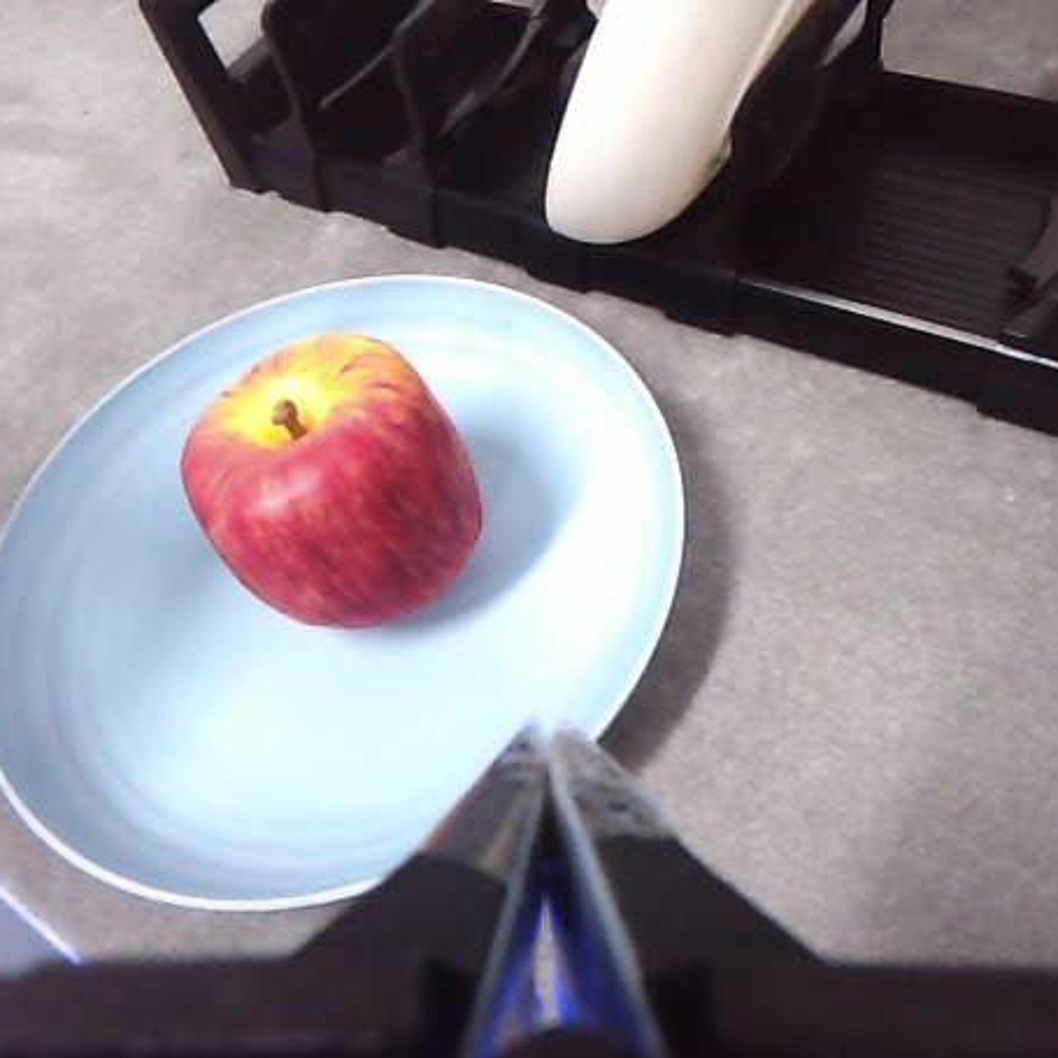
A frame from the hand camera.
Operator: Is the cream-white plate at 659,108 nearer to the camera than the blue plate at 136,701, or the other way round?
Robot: The cream-white plate is closer.
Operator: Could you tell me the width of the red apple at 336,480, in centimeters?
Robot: About 6.4 centimeters across.
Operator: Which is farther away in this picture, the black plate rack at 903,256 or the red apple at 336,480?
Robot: That would be the black plate rack.
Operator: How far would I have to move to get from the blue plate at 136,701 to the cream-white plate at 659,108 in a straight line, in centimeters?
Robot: approx 20.4 centimeters
